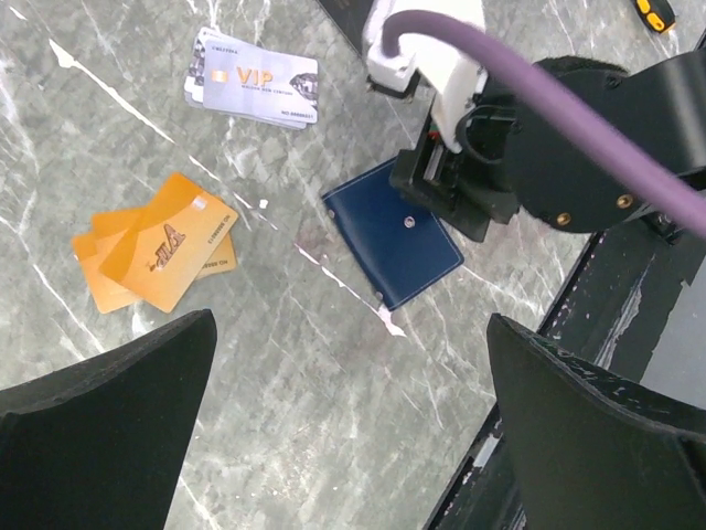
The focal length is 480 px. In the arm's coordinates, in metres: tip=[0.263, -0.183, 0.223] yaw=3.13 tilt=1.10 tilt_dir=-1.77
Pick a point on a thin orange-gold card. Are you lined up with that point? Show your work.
Thin orange-gold card: at (154, 262)
Going straight down, the gripper lands at: (261, 339)
Gap right in the image ≈ -0.075 m
Gap up in the image ≈ 0.050 m
Image right, in the arm's axes = (cos(yaw), sin(yaw)) = (cos(3.13), sin(3.13)) = (-1.000, 0.012)
Image up, in the arm's axes = (-sin(yaw), cos(yaw)) = (-0.012, -1.000)
Move = gap right · image right + gap up · image up = -0.075 · (-1.000, 0.012) + 0.050 · (-0.012, -1.000) = (0.074, -0.051) m
Target = tip + move = (0.263, -0.183) + (0.074, -0.051) = (0.337, -0.234) m
Distance to move = √(0.074² + (-0.051)²) = 0.090 m
Lined up (within 0.02 m)? 0.090 ≥ 0.02, so no
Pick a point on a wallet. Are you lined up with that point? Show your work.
Wallet: at (398, 240)
Going straight down, the gripper lands at: (261, 339)
Gap right in the image ≈ 0.102 m
Gap up in the image ≈ 0.079 m
Image right, in the arm's axes = (cos(yaw), sin(yaw)) = (cos(3.13), sin(3.13)) = (-1.000, 0.012)
Image up, in the arm's axes = (-sin(yaw), cos(yaw)) = (-0.012, -1.000)
Move = gap right · image right + gap up · image up = 0.102 · (-1.000, 0.012) + 0.079 · (-0.012, -1.000) = (-0.103, -0.078) m
Target = tip + move = (0.263, -0.183) + (-0.103, -0.078) = (0.160, -0.261) m
Distance to move = √((-0.103)² + (-0.078)²) = 0.129 m
Lined up (within 0.02 m)? 0.129 ≥ 0.02, so no
